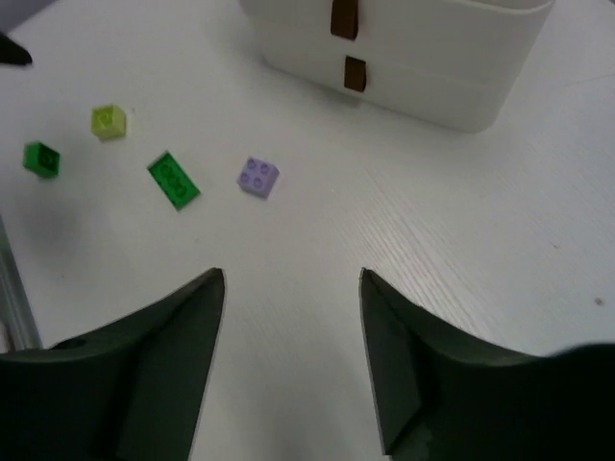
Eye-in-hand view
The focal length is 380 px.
Q1. Hauling the light purple brick at x=259, y=175 over to the small green brick at x=108, y=117, which side of the light purple brick at x=259, y=175 is the leading side, left or right?
A1. left

Q2. Suppose a camera move to centre the small green brick at x=108, y=117 is too large. Which side of centre will the small green brick at x=108, y=117 end up on, right or left?
A2. right

Q3. When adding a border on one side to centre the chunkier dark green brick at x=174, y=181, which side gets the border, right or left?
A3. left

